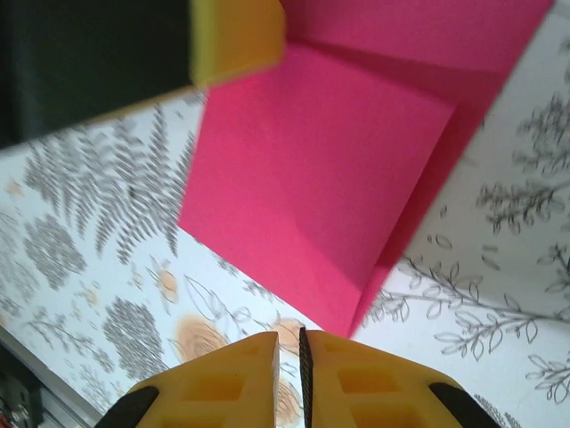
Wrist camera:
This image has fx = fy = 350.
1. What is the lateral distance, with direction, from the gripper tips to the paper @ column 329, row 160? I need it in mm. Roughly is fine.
Right by 13 mm.
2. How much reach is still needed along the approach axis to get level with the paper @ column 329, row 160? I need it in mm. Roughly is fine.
Approximately 43 mm.
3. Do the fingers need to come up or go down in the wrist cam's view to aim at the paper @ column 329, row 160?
Up.
